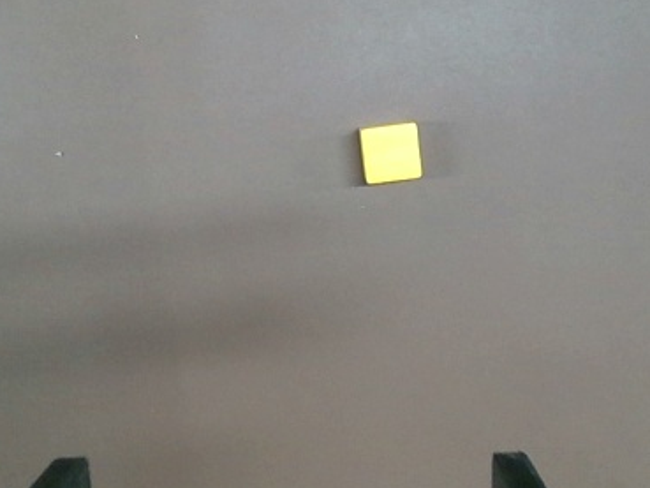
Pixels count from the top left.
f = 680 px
The real width of the small yellow cube @ (390, 148) is roughly 50mm.
